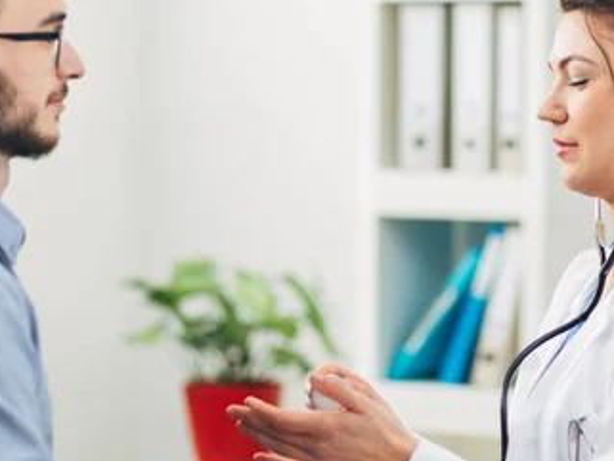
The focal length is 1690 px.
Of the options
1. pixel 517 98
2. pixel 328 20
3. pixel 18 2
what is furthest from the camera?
pixel 328 20

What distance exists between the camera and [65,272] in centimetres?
430

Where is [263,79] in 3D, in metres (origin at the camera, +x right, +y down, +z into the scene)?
(-0.11, -0.39, 4.43)

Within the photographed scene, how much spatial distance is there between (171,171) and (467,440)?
1235 millimetres

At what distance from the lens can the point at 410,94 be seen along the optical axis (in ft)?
12.2

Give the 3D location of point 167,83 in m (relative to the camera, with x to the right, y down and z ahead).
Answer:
(-0.37, -0.40, 4.56)

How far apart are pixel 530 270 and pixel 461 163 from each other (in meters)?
0.29

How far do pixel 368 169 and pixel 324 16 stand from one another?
27.7 inches

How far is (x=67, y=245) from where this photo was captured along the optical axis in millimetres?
4308

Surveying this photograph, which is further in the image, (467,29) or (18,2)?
(467,29)

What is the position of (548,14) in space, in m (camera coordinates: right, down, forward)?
(0.50, -0.45, 3.54)

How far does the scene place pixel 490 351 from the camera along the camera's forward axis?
11.9 feet

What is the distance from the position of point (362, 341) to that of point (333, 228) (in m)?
0.66

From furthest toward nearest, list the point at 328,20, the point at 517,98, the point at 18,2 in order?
the point at 328,20
the point at 517,98
the point at 18,2

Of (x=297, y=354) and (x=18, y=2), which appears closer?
(x=18, y=2)

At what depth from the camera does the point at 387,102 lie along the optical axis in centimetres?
375

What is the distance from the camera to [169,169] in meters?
4.56

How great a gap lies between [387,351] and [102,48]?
1.22 metres

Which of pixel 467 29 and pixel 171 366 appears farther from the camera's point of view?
pixel 171 366

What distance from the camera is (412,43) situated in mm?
3700

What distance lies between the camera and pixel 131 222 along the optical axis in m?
4.53

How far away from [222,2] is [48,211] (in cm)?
74

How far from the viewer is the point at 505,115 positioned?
3.62 meters
